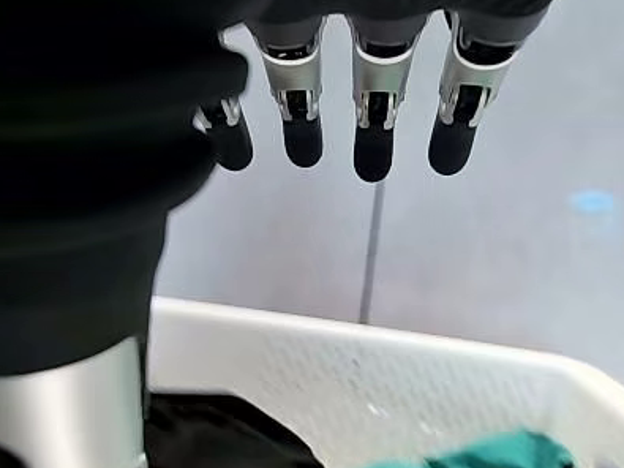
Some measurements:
Q1. the depth at the spot at (495, 400), in m? Use a full sentence.
A1. The depth at the spot at (495, 400) is 0.354 m.

Q2. I'd like the distance from the camera to the spot at (308, 10). In m, please. Use a full sentence.
A2. Measured from the camera, the spot at (308, 10) is 0.084 m away.

Q3. depth from camera for the spot at (455, 293)
In m, please. Use a full sentence.
A3. From the lens, the spot at (455, 293) is about 0.591 m away.

Q4. distance camera the spot at (327, 230)
In m, please. Use a full sentence.
A4. From the viewpoint of this photo, the spot at (327, 230) is 0.696 m away.

Q5. The spot at (277, 24) farther than the spot at (100, 434) by, in m? Use a full sentence.
A5. Relative to the camera, the spot at (277, 24) is deeper than the spot at (100, 434) by 0.027 m.

Q6. Is the spot at (394, 400) more distant from the camera than 0.62 m? Write 1 for yes and 0 for no.
A6. 0

